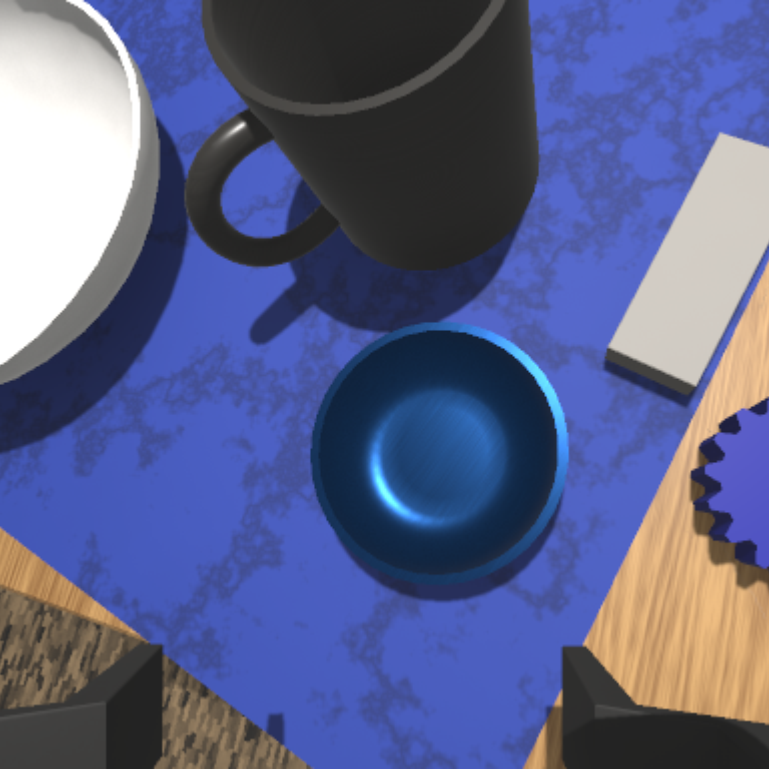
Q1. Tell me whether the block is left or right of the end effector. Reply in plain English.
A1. From the hand's current position, the block is to the right.

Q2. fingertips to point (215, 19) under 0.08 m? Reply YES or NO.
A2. NO

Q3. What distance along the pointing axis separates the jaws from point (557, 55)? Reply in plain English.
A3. Along the gripper's pointing direction, point (557, 55) lies ahead of the fingertips by 0.116 m.

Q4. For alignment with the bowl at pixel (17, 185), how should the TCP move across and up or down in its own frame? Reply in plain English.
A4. To face the bowl at pixel (17, 185) head-on, the hand should translate 0.176 m to the left and 0.155 m up.

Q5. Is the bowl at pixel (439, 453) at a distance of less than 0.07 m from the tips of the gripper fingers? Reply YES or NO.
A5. NO

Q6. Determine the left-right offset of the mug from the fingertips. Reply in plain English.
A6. The lateral move that lines the hand up with the mug is 0.004 m to the right.

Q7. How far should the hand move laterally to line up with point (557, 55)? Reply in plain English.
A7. Relative to the jaws, the side-to-side position of point (557, 55) is 0.065 m to the right.

